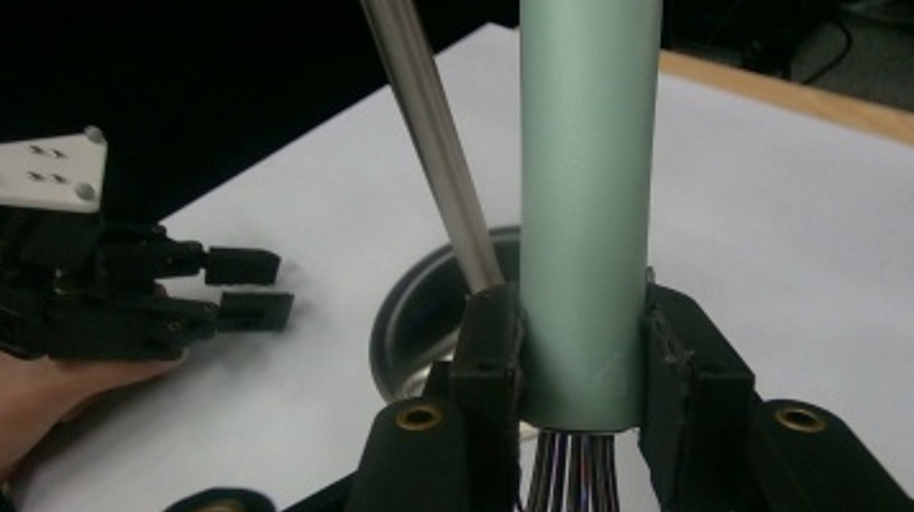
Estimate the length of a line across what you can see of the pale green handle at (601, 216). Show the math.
Real span: about 2.1 cm
Edges: (523, 216), (646, 216)
Apparent span = 646 - 523 = 123 px
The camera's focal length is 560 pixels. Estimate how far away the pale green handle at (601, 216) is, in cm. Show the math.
Depth = focal length * real span / apparent span = 560 * 2.1 / 123 = 9.6 cm
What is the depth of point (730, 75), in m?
0.452
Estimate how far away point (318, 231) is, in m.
0.394
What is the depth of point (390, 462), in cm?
6.4
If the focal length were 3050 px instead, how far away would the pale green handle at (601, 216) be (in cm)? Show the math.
Depth = focal length * real span / apparent span = 3050 * 2.1 / 123 = 52.1 cm
